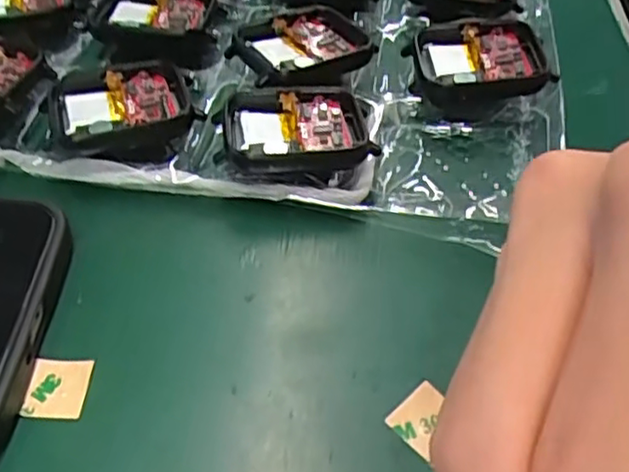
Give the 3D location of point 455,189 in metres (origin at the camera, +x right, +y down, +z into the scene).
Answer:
(0.043, -0.014, 0.204)

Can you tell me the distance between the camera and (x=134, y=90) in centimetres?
22.1

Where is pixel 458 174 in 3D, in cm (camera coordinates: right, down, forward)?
(4.4, -1.9, 20.6)

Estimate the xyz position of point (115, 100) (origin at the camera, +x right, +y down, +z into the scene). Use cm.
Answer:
(-6.5, -4.4, 21.7)

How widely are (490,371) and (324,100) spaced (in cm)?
12.7

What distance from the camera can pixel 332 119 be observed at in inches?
8.38

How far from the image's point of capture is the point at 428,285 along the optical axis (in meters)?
0.193

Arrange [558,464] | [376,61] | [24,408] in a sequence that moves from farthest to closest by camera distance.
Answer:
[376,61], [24,408], [558,464]

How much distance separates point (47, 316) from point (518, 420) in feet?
0.394

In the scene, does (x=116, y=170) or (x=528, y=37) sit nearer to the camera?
(x=116, y=170)

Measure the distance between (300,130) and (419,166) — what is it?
0.038 meters

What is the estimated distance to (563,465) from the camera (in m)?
0.098

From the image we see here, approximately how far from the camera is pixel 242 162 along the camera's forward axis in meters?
0.194

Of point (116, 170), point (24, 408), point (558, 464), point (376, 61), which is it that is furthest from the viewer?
point (376, 61)

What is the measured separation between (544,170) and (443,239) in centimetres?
7.0

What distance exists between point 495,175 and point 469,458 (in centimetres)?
11.5

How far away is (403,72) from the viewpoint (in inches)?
9.64

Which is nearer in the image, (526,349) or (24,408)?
(526,349)

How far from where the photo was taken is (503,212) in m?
0.197

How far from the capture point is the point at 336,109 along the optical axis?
0.711 ft

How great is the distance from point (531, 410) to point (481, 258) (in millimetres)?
83

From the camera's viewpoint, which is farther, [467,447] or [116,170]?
[116,170]

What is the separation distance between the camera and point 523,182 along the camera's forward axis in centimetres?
13.2
